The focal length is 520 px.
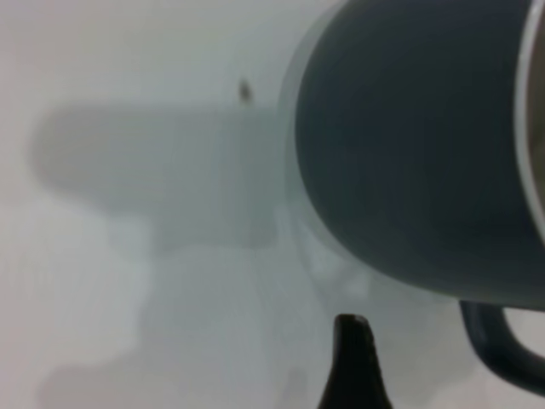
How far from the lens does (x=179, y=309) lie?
0.518ft

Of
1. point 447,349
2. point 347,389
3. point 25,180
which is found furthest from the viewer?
point 447,349

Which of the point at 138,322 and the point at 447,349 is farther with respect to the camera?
the point at 447,349

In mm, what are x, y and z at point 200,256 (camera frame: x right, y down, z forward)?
(-21, 15, 159)

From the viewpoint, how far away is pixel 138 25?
0.147 meters

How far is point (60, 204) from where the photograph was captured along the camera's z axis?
14.4 cm

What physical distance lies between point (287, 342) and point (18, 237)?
87 millimetres

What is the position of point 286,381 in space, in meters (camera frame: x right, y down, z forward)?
(0.006, 0.057, 0.172)

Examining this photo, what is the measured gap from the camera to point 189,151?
15.5 centimetres

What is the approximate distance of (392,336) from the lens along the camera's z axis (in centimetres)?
18.5

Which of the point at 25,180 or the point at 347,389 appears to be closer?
the point at 347,389

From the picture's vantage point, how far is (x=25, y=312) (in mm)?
143

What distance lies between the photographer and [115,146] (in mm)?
148

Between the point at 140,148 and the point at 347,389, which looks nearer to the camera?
the point at 347,389

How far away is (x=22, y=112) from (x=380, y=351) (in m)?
0.137

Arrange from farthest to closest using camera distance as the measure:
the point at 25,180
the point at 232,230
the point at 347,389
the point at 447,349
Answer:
the point at 447,349 → the point at 232,230 → the point at 25,180 → the point at 347,389

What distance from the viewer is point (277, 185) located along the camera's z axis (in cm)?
16.6

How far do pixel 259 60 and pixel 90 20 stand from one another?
0.049 m

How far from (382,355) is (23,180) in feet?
0.426

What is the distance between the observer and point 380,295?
7.17 inches

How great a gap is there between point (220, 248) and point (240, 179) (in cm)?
2.2

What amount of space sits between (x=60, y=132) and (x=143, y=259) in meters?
0.042

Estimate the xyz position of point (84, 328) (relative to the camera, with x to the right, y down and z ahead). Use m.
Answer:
(-0.052, 0.034, 0.149)
